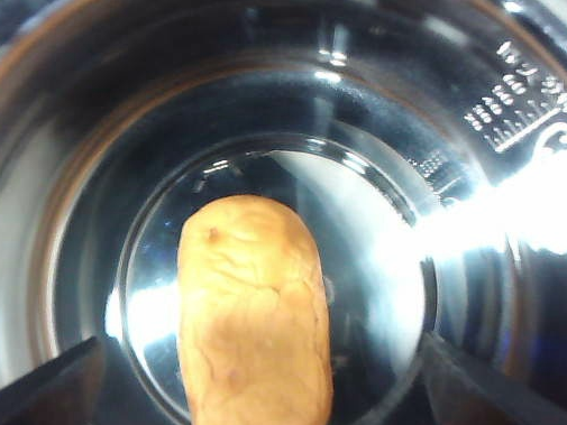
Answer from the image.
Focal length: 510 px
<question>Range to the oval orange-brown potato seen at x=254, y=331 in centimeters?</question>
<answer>14.8 centimetres</answer>
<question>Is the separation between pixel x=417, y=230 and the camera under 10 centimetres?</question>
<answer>no</answer>
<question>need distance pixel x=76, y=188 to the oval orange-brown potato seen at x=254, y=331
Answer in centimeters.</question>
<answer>9.5 centimetres</answer>
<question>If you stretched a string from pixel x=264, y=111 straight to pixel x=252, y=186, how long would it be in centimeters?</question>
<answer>3.4 centimetres</answer>
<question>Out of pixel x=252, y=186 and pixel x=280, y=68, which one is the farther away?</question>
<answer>pixel x=252, y=186</answer>
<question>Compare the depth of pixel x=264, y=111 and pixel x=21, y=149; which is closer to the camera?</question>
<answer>pixel x=21, y=149</answer>
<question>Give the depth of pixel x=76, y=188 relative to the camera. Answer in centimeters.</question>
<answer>19.3 centimetres</answer>
